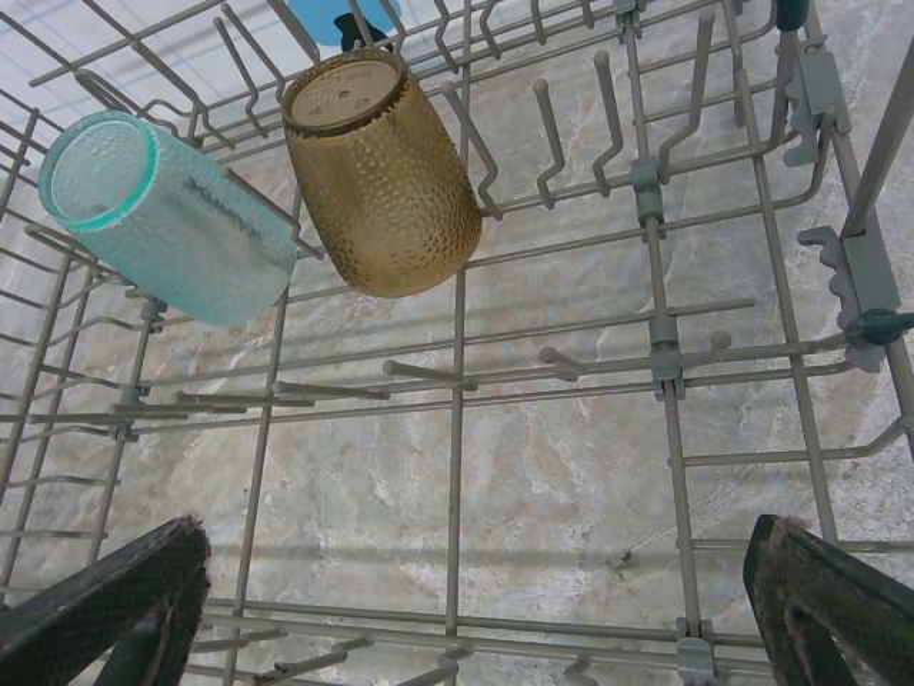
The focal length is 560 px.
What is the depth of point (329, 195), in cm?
21.0
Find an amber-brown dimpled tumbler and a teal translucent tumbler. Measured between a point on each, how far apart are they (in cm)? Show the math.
Amber-brown dimpled tumbler: at (379, 170), depth ~ 20.3 cm
Teal translucent tumbler: at (134, 193), depth ~ 21.8 cm
Offset in the image plane ~ 9.9 cm
Depth offset = 21.8 - 20.3 = 1.5 cm
Distance = sqrt(offset in the image plane**2 + depth offset**2) = sqrt(9.9**2 + 1.5**2) = 10.0 cm
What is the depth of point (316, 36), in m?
0.425
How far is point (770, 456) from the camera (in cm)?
19.8
